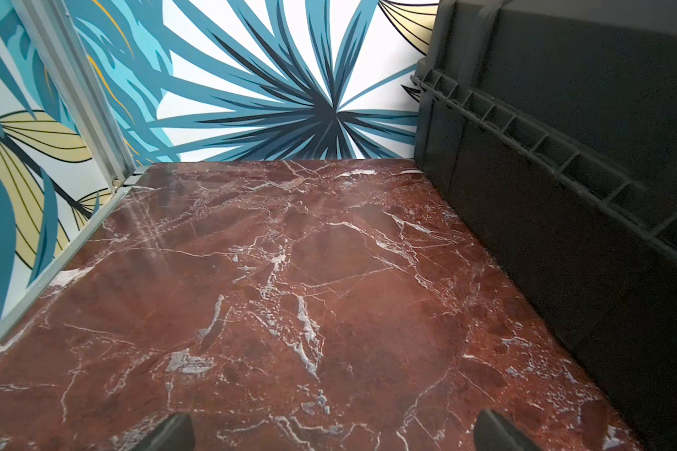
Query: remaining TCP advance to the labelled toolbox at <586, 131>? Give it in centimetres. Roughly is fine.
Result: ~12 cm
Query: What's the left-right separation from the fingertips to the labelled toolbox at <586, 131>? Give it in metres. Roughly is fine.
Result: right: 0.15 m
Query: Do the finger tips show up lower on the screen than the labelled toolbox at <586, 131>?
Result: yes
